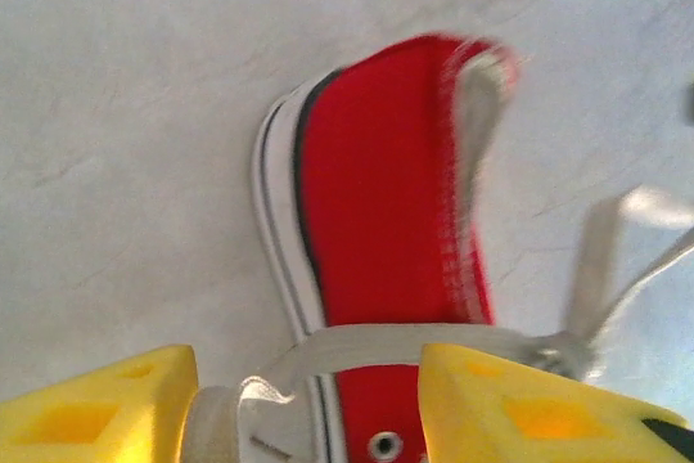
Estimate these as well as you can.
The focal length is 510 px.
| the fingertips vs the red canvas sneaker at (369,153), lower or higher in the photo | lower |
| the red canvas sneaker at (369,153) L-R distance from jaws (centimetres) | right: 1.6 |
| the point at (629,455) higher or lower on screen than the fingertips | lower |
